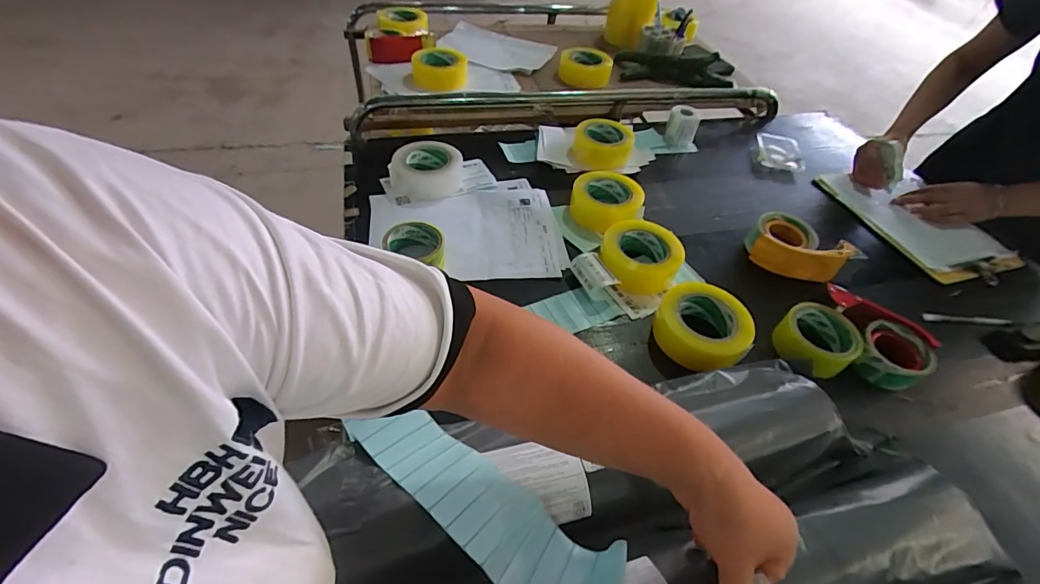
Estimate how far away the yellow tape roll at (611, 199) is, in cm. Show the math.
Edge pixels: (569, 202), (644, 201)
Physical size ~ 14.3 cm
Size in pixels = sqrt((644 - 569)**2 + (202 - 201)**2) = 75 px
Focal length ~ 450 px
Distance from the camera = focal length * physical size / size in pixels = 450 * 14.3 / 75 = 85.8 cm
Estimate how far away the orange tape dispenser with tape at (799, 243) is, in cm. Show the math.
Edge pixels: (751, 229), (839, 271)
Physical size ~ 17.3 cm
Size in pixels = sqrt((839 - 751)**2 + (271 - 229)**2) = 98 px
Distance from the camera = focal length * physical size / size in pixels = 450 * 17.3 / 98 = 79.4 cm
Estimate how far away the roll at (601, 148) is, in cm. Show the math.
Edge pixels: (571, 145), (634, 145)
Physical size ~ 13.9 cm
Size in pixels = 634 - 571 = 63 px
Distance from the camera = focal length * physical size / size in pixels = 450 * 13.9 / 63 = 99.3 cm
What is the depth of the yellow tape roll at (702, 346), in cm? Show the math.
Edge pixels: (651, 328), (755, 328)
Physical size ~ 15.3 cm
Size in pixels = 755 - 651 = 104 px
Distance from the camera = focal length * physical size / size in pixels = 450 * 15.3 / 104 = 66.2 cm
